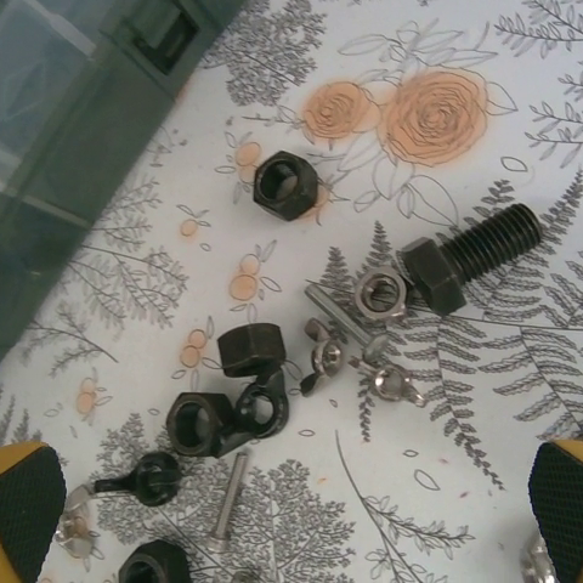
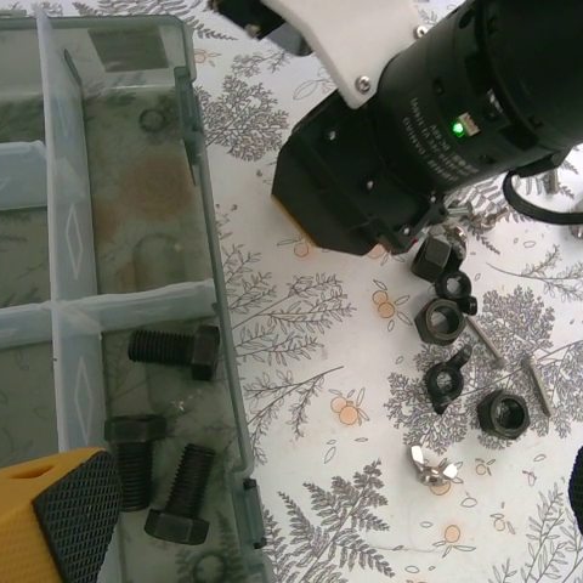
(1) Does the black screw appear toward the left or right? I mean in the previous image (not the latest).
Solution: right
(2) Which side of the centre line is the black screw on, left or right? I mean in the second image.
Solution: left
